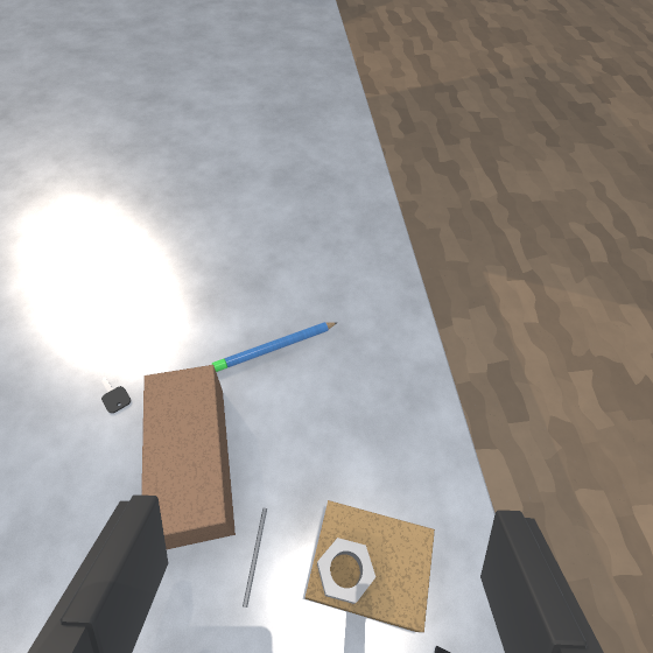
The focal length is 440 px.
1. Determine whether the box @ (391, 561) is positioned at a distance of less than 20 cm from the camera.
nope
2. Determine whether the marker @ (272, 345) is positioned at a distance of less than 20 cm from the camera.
nope
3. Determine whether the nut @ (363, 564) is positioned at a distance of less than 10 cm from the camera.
nope
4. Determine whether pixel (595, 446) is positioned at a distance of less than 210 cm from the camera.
yep
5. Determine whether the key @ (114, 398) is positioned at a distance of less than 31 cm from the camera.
nope
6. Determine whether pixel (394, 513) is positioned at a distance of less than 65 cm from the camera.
yep
